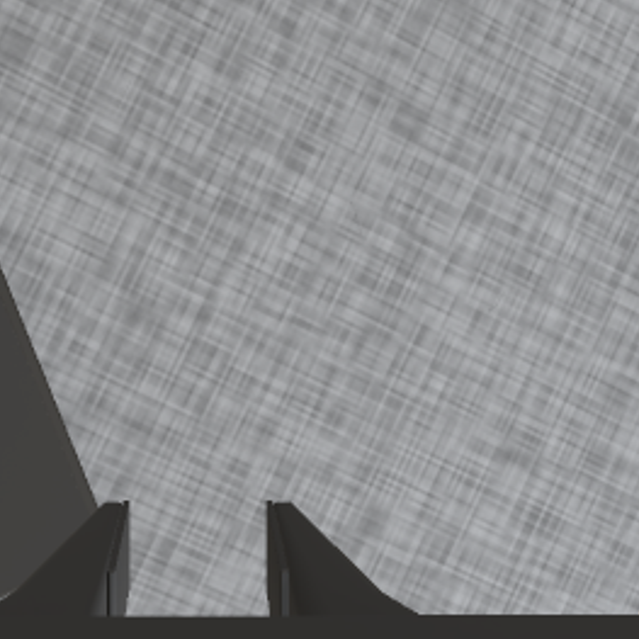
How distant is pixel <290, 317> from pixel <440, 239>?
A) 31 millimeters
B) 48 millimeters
B)

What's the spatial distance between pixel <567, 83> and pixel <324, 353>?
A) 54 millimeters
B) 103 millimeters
B)

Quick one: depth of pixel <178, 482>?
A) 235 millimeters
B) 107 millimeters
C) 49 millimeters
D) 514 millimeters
A)

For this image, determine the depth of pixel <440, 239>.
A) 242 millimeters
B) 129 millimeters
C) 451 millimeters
A)

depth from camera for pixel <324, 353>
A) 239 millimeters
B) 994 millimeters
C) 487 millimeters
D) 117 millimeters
A)

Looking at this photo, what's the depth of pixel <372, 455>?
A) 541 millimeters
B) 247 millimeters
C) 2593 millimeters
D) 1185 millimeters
B)

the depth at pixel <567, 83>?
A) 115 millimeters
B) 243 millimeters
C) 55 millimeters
B)

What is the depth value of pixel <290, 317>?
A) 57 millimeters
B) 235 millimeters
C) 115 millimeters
B)

